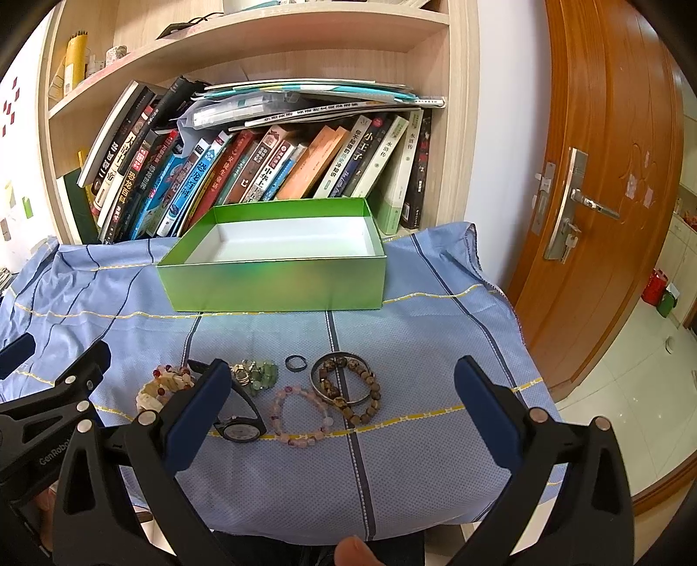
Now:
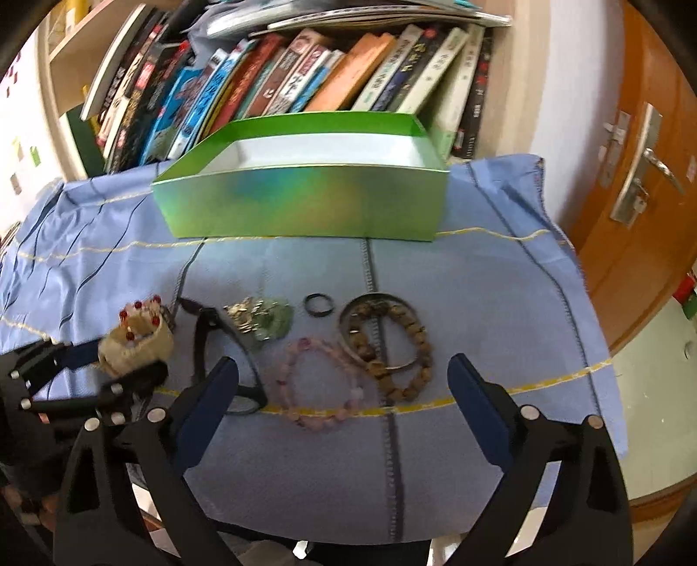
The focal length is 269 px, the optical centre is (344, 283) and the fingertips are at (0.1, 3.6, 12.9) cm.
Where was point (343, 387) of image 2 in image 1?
[318, 417]
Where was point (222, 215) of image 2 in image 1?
[214, 295]
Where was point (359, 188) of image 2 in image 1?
[321, 274]
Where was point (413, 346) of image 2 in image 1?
[366, 386]
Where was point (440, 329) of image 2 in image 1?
[386, 373]
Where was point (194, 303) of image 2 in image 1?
[202, 365]
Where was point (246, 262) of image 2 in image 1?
[238, 333]
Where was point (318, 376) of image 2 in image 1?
[300, 411]
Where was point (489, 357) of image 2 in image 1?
[424, 390]
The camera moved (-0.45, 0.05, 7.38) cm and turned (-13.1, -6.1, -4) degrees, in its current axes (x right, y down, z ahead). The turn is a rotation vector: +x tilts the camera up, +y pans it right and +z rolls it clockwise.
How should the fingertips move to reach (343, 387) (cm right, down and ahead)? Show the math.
Match in image 1: (318, 417)
Lens distortion: too large to triangulate
Depth ≈ 15.2 cm
Right of the camera ≈ -0.1 cm
Down from the camera ≈ 6.2 cm
Offset = (right, down, depth) − fingertips = (-0.1, 6.2, 15.2) − (0.1, 3.6, 12.9) = (-0.2, 2.6, 2.3) cm
Between the fingers? no
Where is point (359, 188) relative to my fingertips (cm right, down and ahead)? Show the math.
Match in image 1: (321, 274)
Lens distortion: too large to triangulate
Depth ≈ 20.0 cm
Right of the camera ≈ 1.2 cm
Down from the camera ≈ -7.4 cm
Offset = (right, down, depth) − fingertips = (1.2, -7.4, 20.0) − (0.1, 3.6, 12.9) = (1.1, -11.0, 7.1) cm
Between the fingers? no
